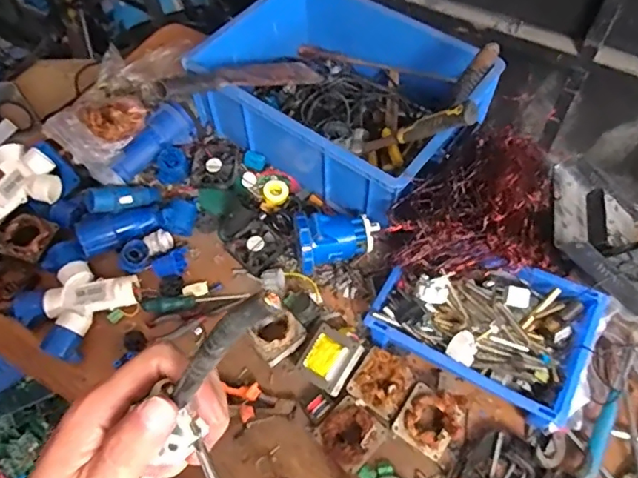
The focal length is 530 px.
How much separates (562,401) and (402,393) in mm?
222

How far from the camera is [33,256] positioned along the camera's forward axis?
0.930 meters

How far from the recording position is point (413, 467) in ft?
2.561

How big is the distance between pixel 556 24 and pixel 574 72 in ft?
0.316

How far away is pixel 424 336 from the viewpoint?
2.631 feet

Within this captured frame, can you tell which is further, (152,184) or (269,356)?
(152,184)

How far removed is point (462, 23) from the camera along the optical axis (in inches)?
40.85

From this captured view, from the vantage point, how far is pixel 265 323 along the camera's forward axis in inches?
34.73

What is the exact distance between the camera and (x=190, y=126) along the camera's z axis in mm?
1030

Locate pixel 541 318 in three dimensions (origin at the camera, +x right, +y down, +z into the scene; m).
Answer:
(0.337, 0.120, 0.792)

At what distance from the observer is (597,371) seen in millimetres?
834

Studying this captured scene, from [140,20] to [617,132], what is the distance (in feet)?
4.718

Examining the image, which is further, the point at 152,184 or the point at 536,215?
the point at 152,184

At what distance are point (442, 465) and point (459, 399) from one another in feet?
0.329

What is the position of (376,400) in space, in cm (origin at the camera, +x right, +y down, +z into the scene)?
(8.6, 23.9, 78.2)

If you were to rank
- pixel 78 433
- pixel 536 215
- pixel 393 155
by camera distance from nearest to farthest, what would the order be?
pixel 78 433 → pixel 536 215 → pixel 393 155

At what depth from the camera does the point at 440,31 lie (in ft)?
3.512

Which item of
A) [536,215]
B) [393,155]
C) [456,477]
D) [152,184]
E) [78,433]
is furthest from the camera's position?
[152,184]

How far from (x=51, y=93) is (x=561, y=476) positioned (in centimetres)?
158.2

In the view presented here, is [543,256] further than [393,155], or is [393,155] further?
[393,155]

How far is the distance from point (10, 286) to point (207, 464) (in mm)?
841

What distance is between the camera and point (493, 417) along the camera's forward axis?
0.807 meters

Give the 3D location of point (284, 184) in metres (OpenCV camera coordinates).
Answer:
(-0.063, -0.103, 1.004)
